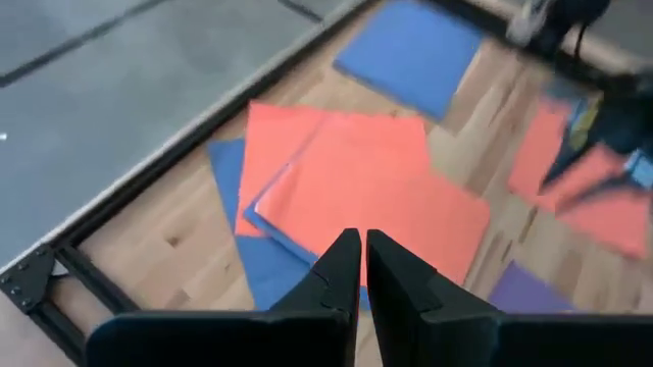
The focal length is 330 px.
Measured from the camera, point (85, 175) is 1.4 metres away.
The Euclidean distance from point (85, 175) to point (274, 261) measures 1.4 metres.
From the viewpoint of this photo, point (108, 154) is 1.5 metres away.
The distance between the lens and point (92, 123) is 1.5 metres.
